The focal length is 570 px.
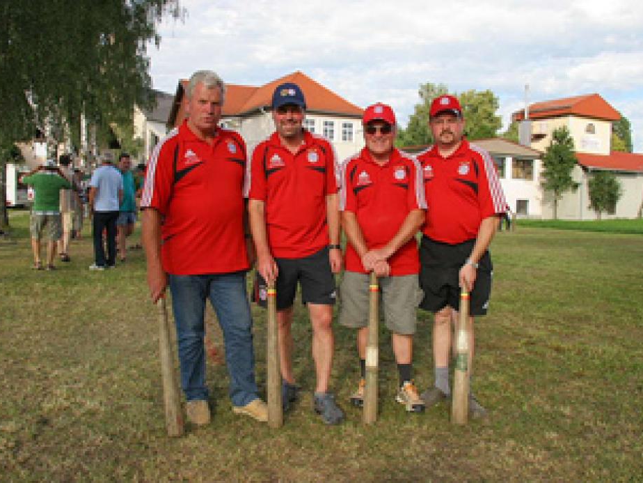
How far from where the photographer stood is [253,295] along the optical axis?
4138mm

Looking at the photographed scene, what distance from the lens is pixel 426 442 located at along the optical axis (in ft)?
11.7

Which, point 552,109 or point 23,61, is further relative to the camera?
point 552,109

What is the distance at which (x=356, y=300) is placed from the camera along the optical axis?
413 cm

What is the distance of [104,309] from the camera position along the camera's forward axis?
745cm

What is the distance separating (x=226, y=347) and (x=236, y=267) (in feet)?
1.92

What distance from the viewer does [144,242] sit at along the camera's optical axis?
3.73m

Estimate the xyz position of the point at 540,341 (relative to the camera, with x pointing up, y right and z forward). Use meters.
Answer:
(-1.06, 2.34, 6.07)

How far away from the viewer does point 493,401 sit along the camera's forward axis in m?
4.27

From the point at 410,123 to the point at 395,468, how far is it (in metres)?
68.5

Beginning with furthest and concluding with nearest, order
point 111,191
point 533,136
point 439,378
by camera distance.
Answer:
point 533,136 → point 111,191 → point 439,378

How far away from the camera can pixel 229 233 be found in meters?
3.84

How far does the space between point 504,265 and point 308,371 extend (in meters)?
8.46

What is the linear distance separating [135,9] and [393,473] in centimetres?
2314

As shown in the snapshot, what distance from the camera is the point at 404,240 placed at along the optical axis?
3.92 m

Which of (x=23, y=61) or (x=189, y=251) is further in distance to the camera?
(x=23, y=61)

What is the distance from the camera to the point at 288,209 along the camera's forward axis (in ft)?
12.7

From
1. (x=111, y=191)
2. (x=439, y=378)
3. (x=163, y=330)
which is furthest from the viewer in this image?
(x=111, y=191)

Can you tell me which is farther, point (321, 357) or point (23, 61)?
point (23, 61)

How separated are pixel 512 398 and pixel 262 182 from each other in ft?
8.23

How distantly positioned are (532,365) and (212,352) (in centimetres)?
296

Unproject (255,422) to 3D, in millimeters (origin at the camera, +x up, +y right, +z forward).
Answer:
(-1235, -456, 3879)

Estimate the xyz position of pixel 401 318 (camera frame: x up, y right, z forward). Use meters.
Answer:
(-0.56, 0.58, 4.08)
